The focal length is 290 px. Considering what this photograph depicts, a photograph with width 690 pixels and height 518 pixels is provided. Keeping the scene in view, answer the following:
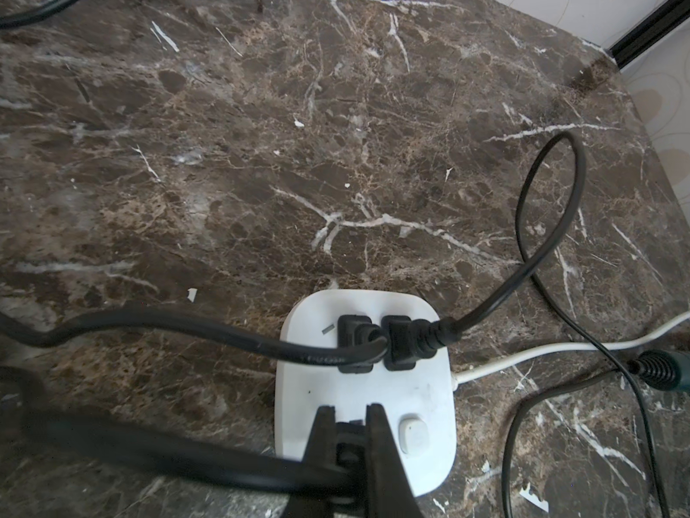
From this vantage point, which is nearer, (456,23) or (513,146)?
(513,146)

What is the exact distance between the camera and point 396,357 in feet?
0.487

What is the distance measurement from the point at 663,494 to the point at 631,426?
48 millimetres

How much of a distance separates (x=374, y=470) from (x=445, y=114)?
0.963ft

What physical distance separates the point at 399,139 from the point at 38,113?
0.774 feet

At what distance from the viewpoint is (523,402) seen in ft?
0.713

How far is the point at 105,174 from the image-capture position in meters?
0.164

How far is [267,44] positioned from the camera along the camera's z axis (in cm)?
23.1

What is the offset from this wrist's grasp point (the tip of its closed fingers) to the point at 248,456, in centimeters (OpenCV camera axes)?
(-2.2, -1.0, -3.2)

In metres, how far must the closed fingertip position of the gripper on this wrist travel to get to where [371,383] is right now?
0.058

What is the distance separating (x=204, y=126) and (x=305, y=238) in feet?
0.316

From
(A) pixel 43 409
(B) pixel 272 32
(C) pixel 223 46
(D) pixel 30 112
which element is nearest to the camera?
(A) pixel 43 409

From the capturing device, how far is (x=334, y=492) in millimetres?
64

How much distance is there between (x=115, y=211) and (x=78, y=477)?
119 millimetres

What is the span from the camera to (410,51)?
29.2 cm

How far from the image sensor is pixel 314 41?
0.817 ft

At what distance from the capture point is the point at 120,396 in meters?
0.139

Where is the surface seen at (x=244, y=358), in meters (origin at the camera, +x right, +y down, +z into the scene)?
(-0.056, 0.052, 0.162)

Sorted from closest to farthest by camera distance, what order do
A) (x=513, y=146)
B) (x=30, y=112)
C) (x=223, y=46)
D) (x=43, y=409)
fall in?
(x=43, y=409), (x=30, y=112), (x=223, y=46), (x=513, y=146)

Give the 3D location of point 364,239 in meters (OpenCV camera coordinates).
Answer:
(0.014, -0.013, 0.211)

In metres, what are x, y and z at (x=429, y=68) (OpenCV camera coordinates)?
(0.086, -0.181, 0.293)

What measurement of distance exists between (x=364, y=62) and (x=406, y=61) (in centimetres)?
5.0

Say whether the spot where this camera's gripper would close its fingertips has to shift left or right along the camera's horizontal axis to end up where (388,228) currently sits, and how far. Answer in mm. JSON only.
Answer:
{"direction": "right", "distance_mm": 32}

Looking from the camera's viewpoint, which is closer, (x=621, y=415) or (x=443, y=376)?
(x=443, y=376)

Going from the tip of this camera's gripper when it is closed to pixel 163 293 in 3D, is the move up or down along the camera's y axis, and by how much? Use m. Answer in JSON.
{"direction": "up", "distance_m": 0.033}

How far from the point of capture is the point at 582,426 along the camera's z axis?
0.231 meters

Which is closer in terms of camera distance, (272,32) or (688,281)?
(272,32)
